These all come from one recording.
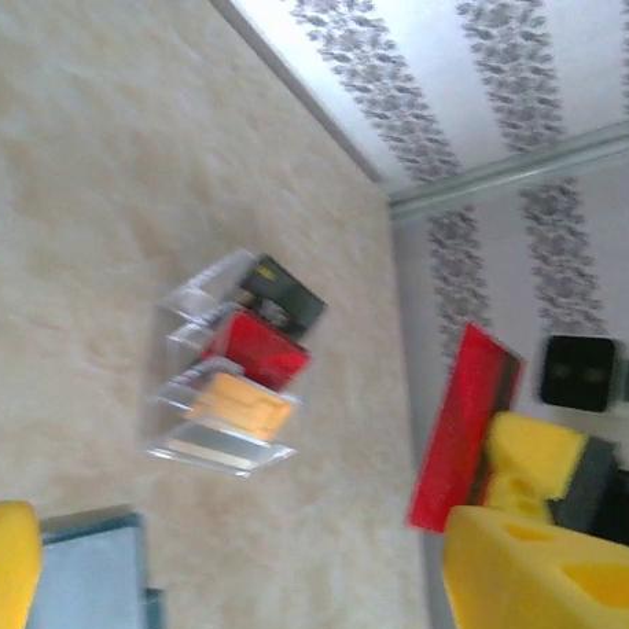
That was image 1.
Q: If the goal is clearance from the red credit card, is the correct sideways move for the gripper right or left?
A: left
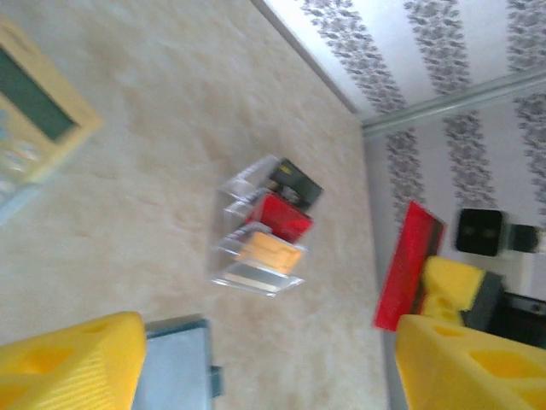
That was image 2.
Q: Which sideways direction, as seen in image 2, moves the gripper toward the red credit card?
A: right
